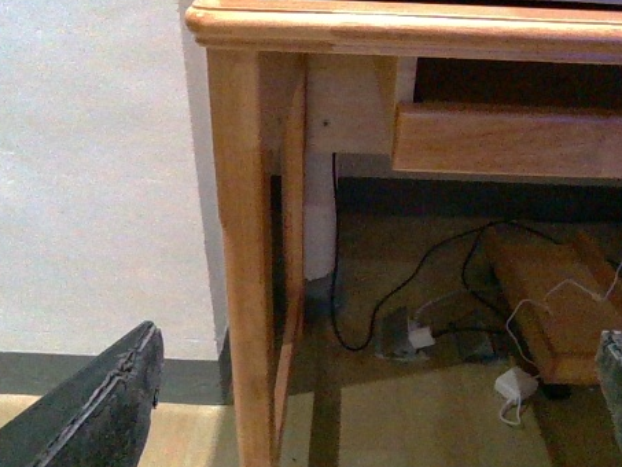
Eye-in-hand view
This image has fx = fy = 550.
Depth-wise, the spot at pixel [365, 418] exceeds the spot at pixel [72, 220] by 7.1 inches.
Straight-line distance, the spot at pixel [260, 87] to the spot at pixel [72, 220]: 19.9 inches.
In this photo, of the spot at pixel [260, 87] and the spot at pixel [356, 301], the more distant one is the spot at pixel [356, 301].
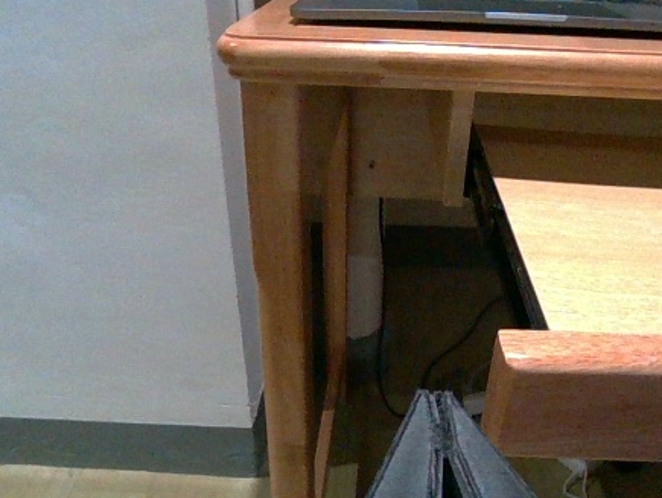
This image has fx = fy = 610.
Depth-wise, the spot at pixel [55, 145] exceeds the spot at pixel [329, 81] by 13.9 inches.
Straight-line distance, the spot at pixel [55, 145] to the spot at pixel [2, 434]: 20.2 inches.
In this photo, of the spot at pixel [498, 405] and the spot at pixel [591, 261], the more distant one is the spot at pixel [591, 261].
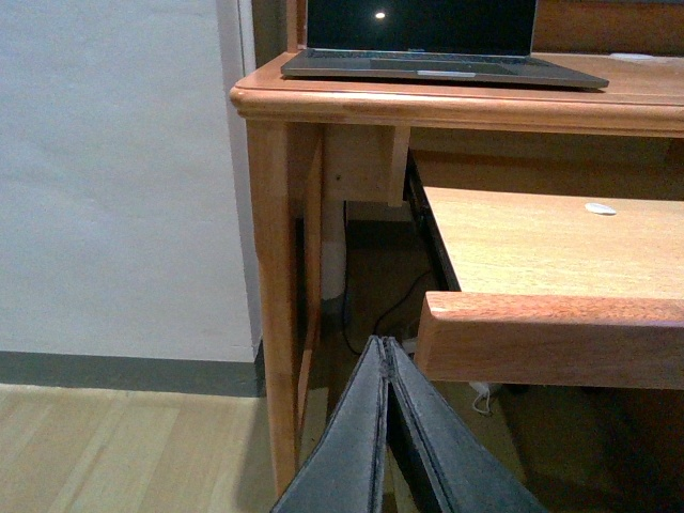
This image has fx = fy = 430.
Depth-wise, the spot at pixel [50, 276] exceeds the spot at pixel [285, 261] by 13.9 inches.
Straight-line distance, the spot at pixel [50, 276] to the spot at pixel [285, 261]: 23.8 inches.
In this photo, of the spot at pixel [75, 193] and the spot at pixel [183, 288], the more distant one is the spot at pixel [183, 288].
